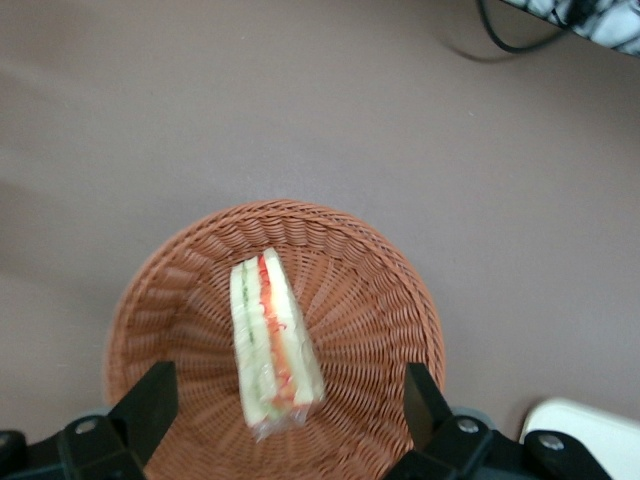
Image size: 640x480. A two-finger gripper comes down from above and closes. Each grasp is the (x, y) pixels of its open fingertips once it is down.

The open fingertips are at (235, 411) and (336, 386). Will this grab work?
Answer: Yes

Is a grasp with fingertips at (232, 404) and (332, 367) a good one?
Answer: Yes

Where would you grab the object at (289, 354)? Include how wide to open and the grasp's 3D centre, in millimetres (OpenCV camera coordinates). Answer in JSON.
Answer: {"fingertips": [[226, 395], [336, 370]], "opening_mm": 84, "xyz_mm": [-31, 104, 293]}

